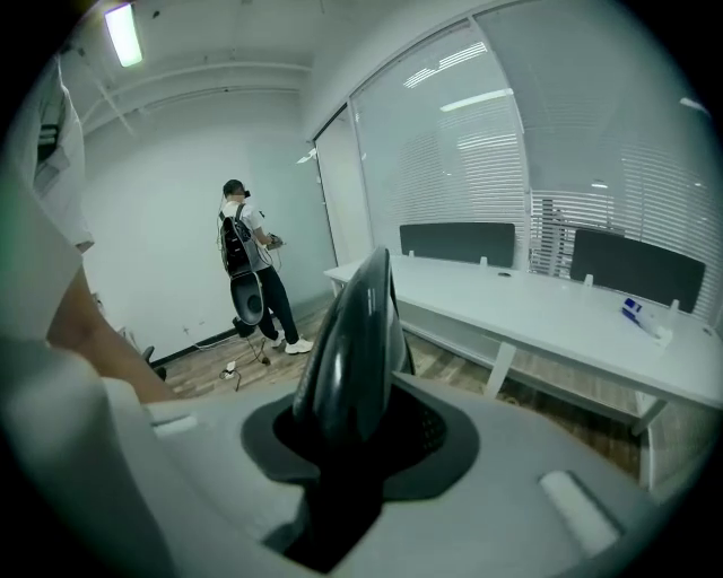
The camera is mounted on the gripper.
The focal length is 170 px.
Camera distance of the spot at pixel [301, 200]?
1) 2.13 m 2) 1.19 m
1
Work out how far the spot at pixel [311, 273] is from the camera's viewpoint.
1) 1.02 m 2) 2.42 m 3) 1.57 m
2
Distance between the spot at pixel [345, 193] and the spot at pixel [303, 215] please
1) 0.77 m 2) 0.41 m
1
